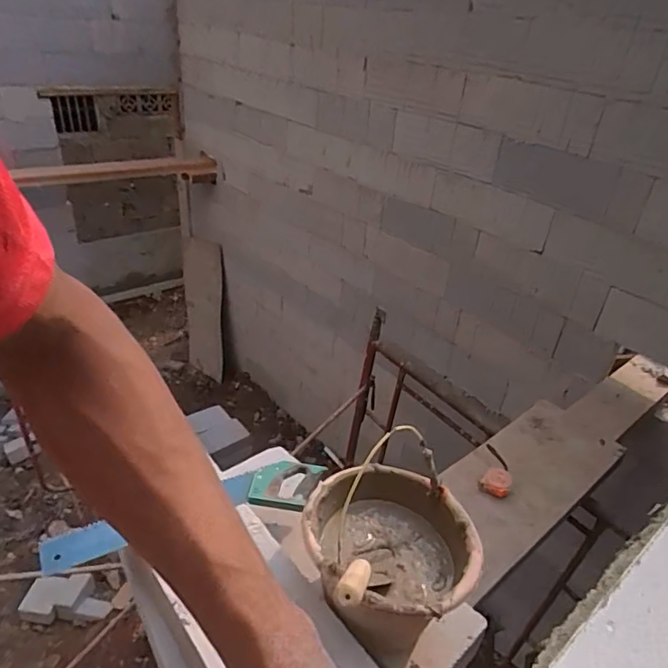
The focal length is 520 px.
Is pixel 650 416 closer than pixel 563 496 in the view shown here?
No

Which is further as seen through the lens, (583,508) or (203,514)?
(583,508)

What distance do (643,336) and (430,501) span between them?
1.596 m

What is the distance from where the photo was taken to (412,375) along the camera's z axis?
6.837ft

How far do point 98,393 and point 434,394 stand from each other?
1.792m

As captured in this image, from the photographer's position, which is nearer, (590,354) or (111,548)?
(111,548)

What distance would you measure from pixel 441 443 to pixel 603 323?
0.877m

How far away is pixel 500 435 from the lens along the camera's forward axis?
5.710ft

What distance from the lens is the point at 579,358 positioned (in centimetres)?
231.5

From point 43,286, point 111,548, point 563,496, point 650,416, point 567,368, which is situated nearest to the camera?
point 43,286

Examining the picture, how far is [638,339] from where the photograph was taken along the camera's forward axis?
6.931ft

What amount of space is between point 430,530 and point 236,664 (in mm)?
741

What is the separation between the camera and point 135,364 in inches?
12.68

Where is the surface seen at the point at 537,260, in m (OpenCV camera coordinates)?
(0.901, -0.324, 2.296)

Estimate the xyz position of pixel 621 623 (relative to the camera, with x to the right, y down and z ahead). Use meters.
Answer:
(0.229, 0.231, 0.415)

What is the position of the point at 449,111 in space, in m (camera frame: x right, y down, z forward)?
(0.562, -1.077, 2.522)

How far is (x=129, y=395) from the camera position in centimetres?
30.5

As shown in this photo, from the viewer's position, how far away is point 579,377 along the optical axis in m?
2.348

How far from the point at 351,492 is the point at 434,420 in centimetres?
112.6

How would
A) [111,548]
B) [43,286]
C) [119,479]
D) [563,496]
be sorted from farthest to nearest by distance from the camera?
[563,496], [111,548], [119,479], [43,286]

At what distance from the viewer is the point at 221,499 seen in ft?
1.013

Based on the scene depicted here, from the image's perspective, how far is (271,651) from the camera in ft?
0.840

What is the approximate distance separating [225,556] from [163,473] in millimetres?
57
